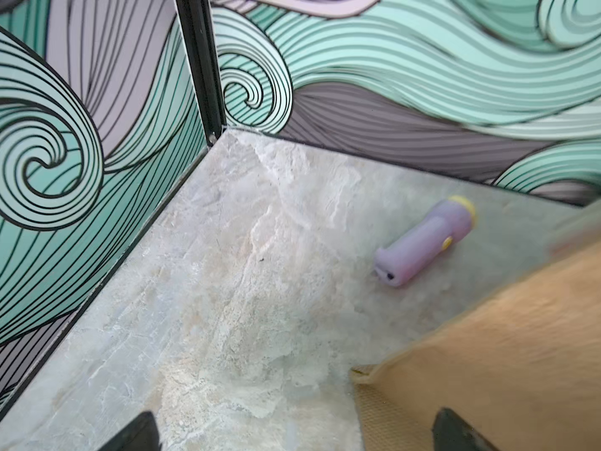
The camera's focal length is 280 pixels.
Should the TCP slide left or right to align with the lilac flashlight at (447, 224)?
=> right
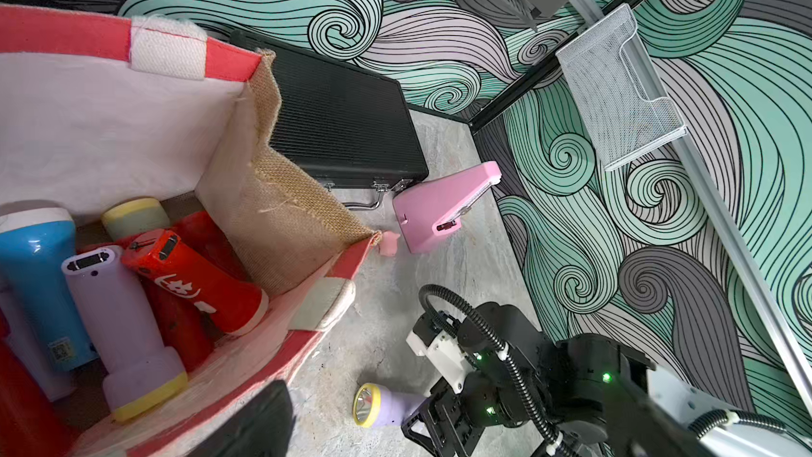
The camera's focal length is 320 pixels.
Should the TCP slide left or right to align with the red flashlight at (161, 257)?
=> left
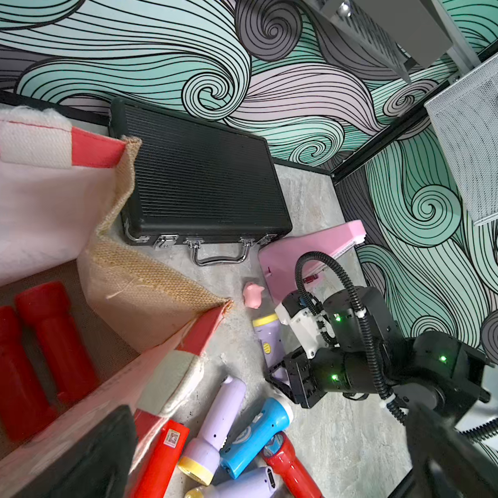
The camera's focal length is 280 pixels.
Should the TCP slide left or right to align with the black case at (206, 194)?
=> left
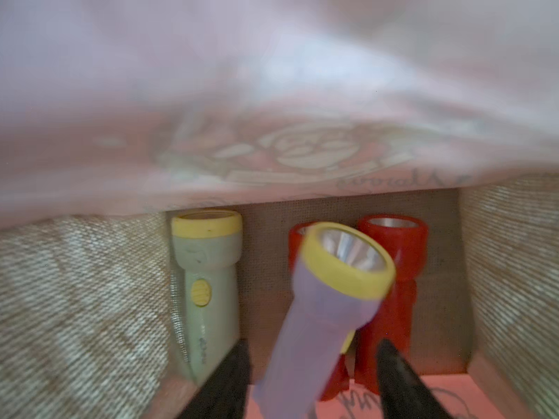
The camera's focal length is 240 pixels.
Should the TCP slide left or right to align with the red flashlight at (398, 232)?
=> right
